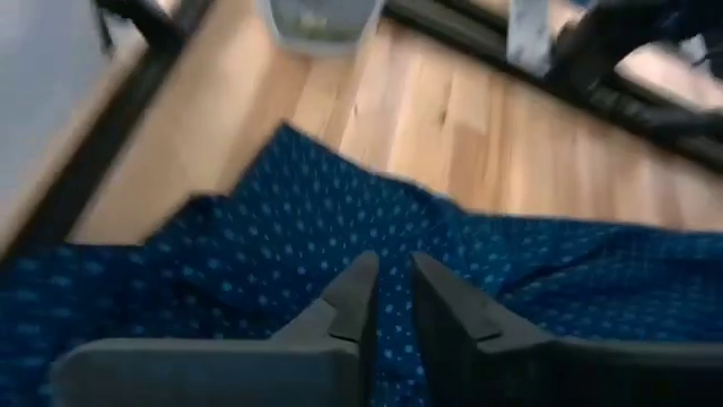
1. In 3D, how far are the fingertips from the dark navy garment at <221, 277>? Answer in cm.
15.6 cm
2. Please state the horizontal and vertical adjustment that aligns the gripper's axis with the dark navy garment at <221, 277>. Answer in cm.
left: 9.9 cm, down: 6.4 cm
